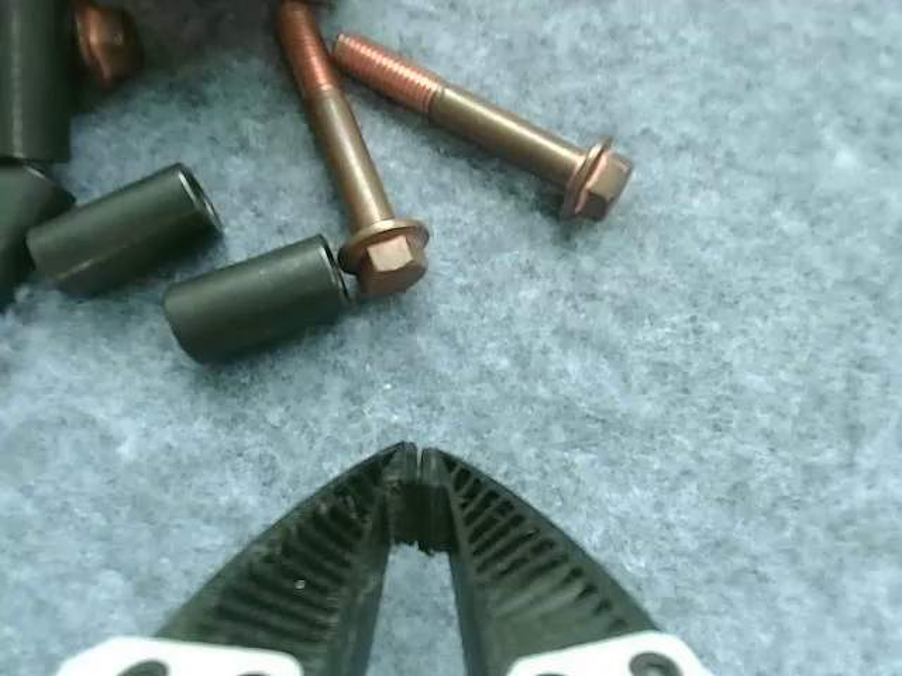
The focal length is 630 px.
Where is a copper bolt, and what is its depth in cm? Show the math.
Location: (107, 41)
Endpoints: (78, 46), (138, 38)
Span in pixels = sqrt((138 - 78)^2 + (46 - 38)^2) = 61 px
Actual span ≈ 1.4 cm
Distance = focal length * actual span / span in pixels = 630 * 1.4 / 61 = 14.5 cm
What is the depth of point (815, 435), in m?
0.141
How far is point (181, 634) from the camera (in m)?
0.077
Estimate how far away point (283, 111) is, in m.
0.151
